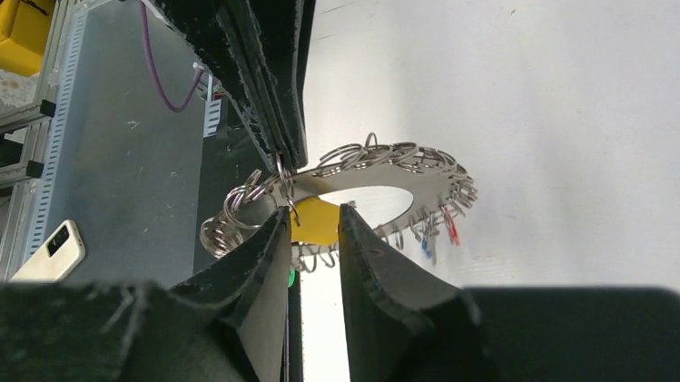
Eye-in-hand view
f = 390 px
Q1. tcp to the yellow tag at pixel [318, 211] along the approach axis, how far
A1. ~0.016m

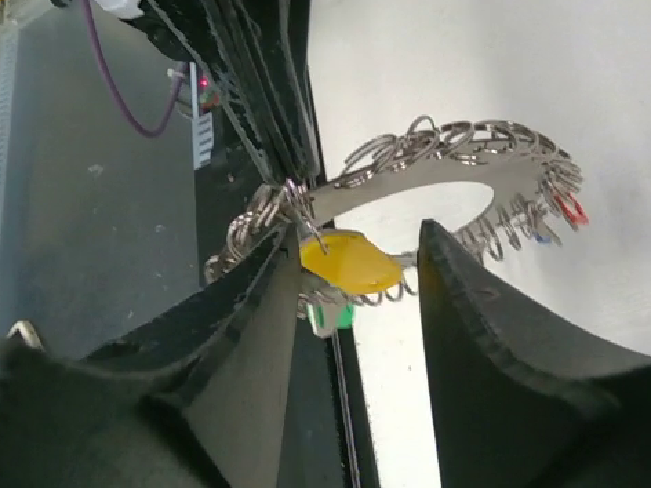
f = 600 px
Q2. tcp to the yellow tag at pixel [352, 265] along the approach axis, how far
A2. ~0.019m

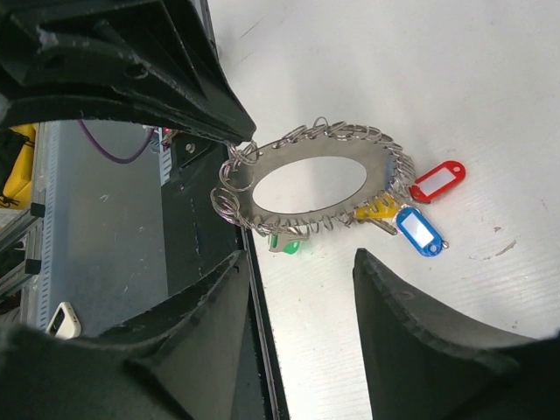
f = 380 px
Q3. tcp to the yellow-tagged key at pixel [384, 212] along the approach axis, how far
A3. ~0.135m

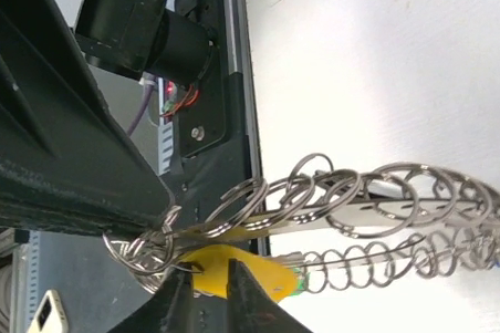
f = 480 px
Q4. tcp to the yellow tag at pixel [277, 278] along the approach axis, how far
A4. ~0.010m

